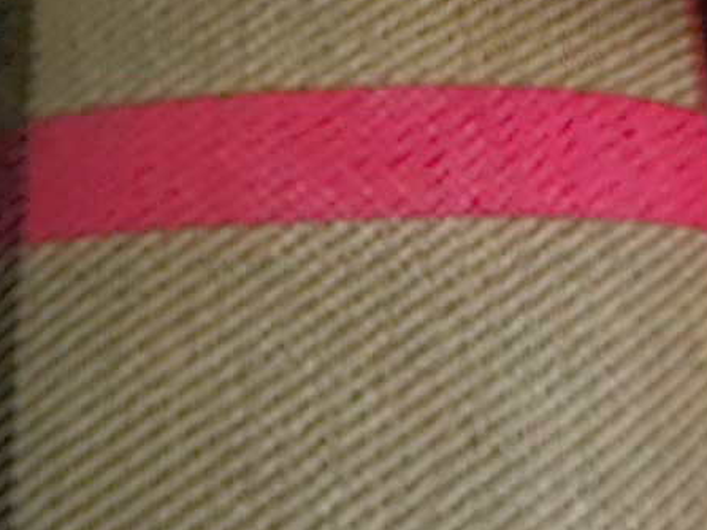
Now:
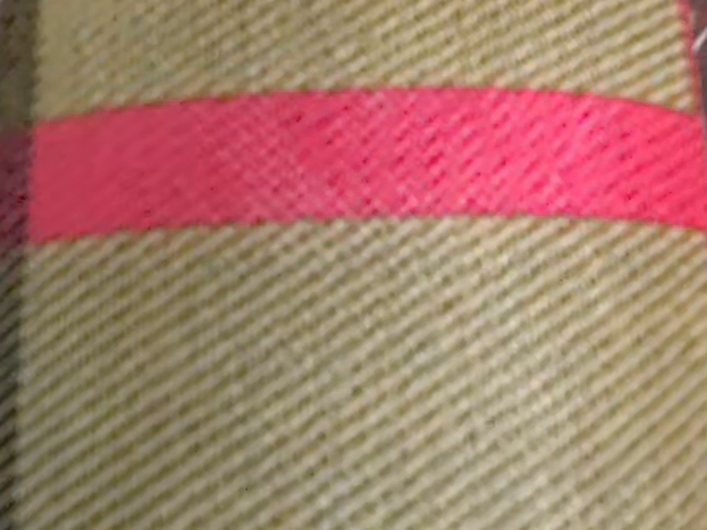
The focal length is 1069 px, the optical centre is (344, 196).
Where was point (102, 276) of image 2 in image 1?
moved
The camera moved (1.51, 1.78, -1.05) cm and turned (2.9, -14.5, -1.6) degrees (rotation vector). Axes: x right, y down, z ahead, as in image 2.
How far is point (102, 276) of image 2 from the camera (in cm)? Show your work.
In image 1: it moved, so can't triangulate
Estimated depth ≈ 8.0 cm
